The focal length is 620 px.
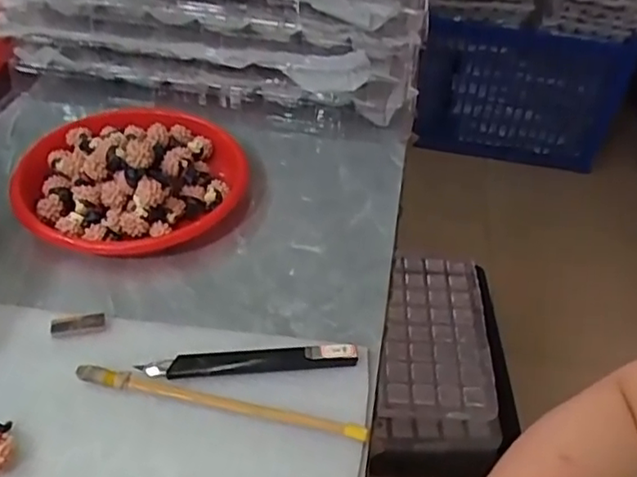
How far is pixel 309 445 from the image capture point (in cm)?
37.5

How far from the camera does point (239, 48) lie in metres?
0.58

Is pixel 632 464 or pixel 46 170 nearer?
pixel 632 464

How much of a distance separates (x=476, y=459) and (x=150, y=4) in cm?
96.5

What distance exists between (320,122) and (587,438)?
38.9cm

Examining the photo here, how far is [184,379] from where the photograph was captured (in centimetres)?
39.7

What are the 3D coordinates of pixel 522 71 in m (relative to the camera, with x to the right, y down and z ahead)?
(0.605, -0.495, 1.806)

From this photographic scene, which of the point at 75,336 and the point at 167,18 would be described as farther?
the point at 167,18

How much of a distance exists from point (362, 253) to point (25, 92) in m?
0.40

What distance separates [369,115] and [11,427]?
1.333 ft

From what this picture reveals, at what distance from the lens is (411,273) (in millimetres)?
1363

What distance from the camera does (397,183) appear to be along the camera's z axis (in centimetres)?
56.5

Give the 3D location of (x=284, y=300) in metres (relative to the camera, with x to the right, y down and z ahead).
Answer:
(-0.025, 0.046, 0.463)

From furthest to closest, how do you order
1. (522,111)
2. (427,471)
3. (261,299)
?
1. (522,111)
2. (427,471)
3. (261,299)

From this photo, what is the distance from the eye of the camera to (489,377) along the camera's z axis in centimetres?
118.3

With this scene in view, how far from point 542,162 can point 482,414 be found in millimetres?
1104

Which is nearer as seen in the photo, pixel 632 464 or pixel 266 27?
pixel 632 464

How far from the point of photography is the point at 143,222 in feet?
1.57

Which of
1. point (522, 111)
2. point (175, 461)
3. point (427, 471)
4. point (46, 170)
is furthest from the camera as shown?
point (522, 111)

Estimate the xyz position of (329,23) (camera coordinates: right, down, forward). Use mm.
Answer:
(10, -191, 551)

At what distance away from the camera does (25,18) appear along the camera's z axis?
2.006 ft

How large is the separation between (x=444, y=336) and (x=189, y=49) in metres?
0.86

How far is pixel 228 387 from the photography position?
396mm
